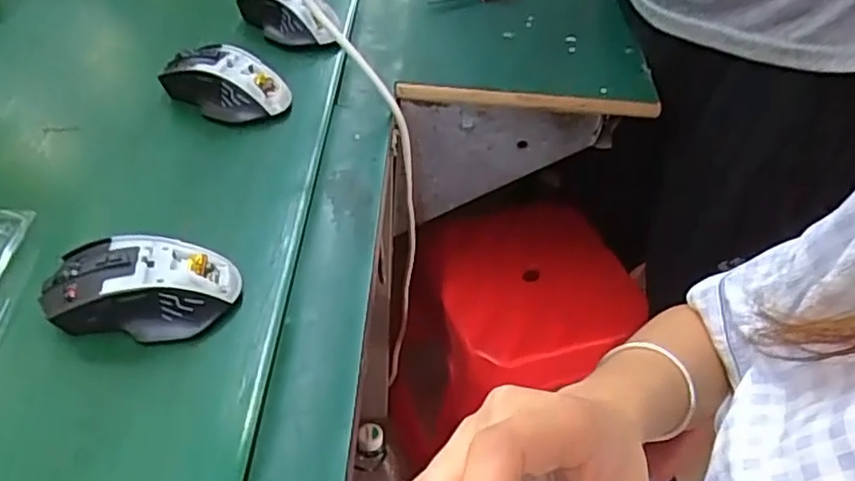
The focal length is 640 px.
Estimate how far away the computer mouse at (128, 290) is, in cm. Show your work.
Opposite edges: (48, 279), (238, 303)
True size ≈ 12.0 cm
Apparent size = √((238 - 48)² + (303 - 279)²) = 192 px
Distance = focal length · true size / apparent size = 640 · 12.0 / 192 = 40.0 cm
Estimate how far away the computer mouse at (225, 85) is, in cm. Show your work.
Opposite edges: (175, 55), (282, 116)
True size ≈ 10.6 cm
Apparent size = √((282 - 175)² + (116 - 55)²) = 123 px
Distance = focal length · true size / apparent size = 640 · 10.6 / 123 = 55.2 cm
